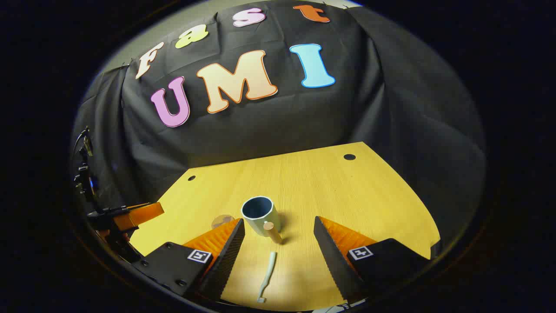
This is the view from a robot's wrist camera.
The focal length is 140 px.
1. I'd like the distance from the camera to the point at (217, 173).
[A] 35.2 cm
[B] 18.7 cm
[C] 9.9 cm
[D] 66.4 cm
D
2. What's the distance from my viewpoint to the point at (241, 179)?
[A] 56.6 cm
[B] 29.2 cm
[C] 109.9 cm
A
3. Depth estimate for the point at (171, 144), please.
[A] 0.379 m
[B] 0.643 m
B
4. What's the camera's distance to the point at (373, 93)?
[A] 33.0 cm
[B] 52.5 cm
B
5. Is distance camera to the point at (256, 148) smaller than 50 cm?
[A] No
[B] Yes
A
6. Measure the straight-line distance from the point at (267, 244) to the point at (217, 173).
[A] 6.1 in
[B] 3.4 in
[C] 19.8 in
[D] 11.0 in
C
